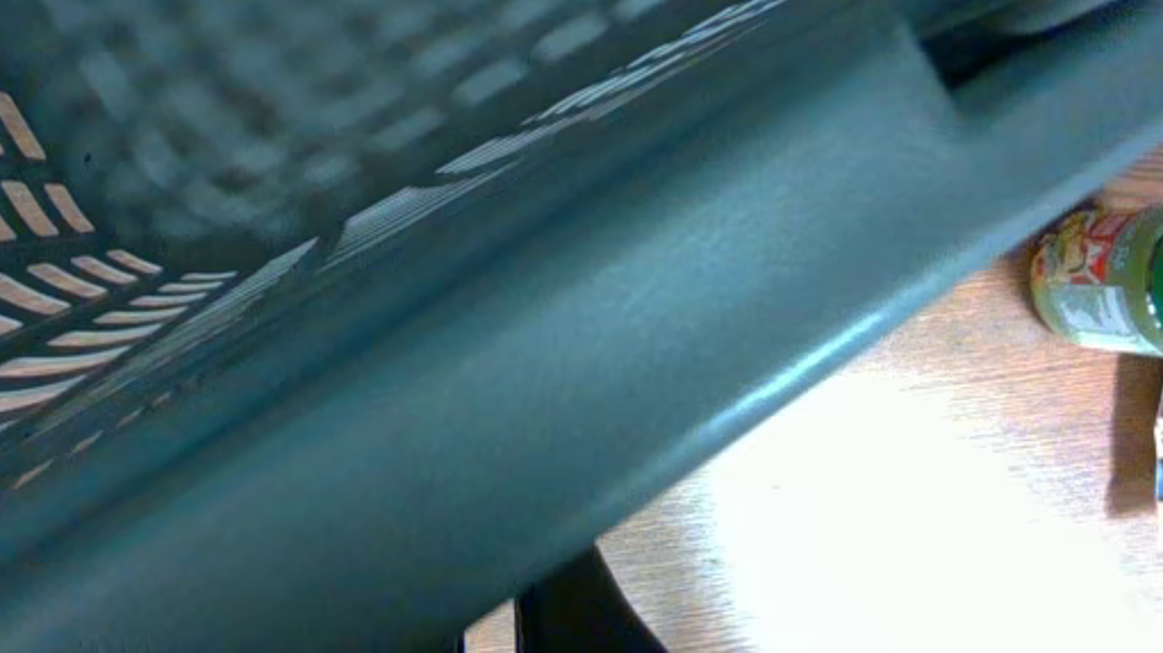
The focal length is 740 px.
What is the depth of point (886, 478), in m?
0.348
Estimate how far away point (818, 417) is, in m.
0.343
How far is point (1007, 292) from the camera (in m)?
0.360
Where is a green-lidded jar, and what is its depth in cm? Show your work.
Position in the image: (1136, 269)
Opposite edges: (1137, 212), (1137, 351)
Apparent size = 351 − 212 = 139 px
Physical size ≈ 6.0 cm
Distance from the camera = focal length × physical size ÷ apparent size = 740 × 6.0 ÷ 139 = 31.9 cm
